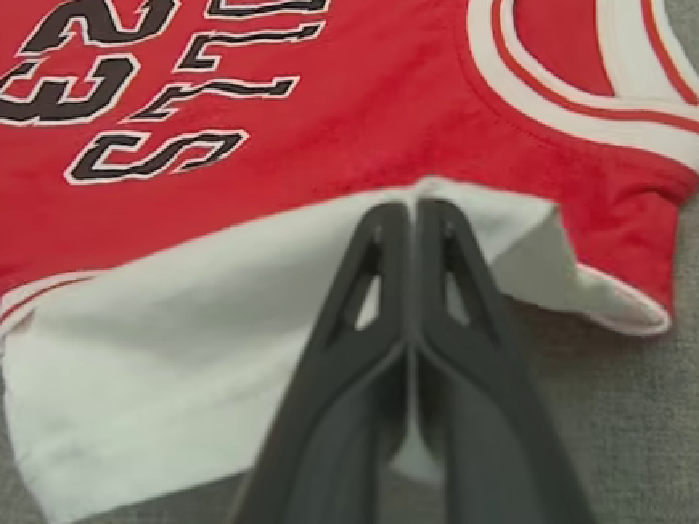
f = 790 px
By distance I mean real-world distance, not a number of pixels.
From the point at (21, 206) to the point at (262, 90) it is 9 cm.
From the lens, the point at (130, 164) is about 28 cm away.
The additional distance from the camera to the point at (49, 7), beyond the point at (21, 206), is 9 cm.
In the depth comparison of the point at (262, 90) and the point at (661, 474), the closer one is the point at (661, 474).
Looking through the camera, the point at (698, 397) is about 18 cm away.
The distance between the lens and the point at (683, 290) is 20 cm.
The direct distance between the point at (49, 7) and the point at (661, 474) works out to 33 cm.
